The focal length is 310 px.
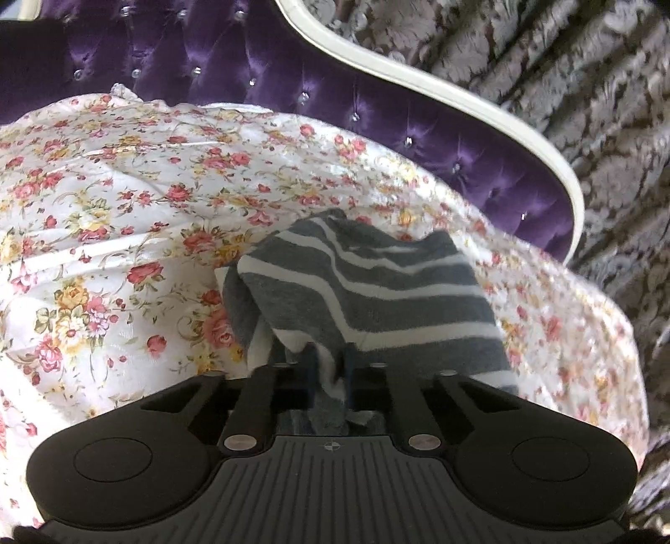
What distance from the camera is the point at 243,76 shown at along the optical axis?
413 millimetres

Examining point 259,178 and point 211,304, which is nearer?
point 211,304

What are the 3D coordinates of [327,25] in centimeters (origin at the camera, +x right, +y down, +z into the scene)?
(-0.5, -43.3, 40.1)

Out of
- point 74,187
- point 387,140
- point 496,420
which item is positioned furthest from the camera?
point 387,140

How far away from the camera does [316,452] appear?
5.8cm

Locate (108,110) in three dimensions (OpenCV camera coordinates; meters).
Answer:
(-0.315, -0.239, 0.307)

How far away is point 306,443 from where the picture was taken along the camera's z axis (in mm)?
61

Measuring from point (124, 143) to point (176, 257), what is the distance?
0.19m

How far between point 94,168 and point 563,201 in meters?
0.77

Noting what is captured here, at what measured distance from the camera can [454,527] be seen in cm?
3.6

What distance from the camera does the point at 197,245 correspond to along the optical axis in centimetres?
22.0

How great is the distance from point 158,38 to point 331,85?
0.31 m

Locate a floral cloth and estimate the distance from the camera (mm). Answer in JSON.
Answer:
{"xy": [126, 201], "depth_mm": 217}

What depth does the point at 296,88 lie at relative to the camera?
437mm

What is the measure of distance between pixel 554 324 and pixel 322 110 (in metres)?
0.49

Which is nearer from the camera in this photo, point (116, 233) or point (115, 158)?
point (116, 233)

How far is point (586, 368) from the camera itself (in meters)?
0.34

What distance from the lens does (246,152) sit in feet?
1.13
